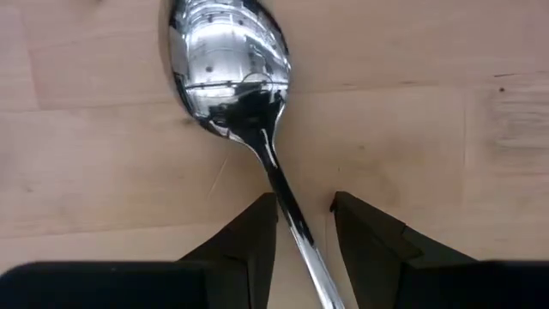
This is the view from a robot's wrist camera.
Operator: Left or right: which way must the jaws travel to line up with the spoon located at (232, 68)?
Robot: left
